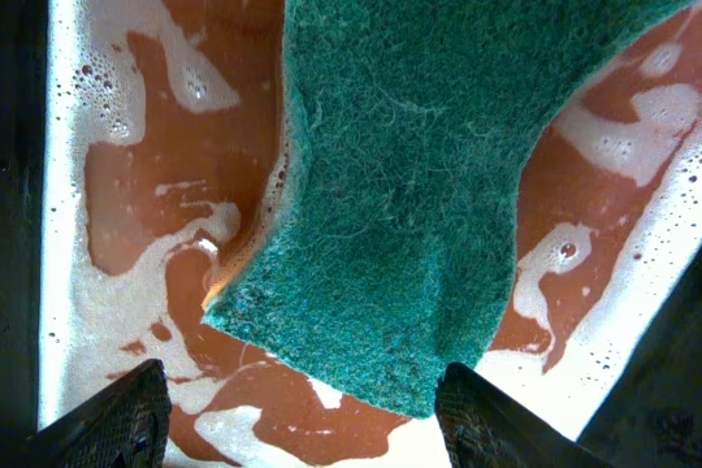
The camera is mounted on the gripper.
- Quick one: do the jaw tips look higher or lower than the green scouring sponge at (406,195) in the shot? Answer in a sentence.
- The jaw tips are lower in the shot.
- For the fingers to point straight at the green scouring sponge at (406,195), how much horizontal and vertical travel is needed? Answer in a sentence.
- The planar move that aligns the end effector with the green scouring sponge at (406,195) is 2 centimetres to the right and 4 centimetres up.
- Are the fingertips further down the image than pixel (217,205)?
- Yes.
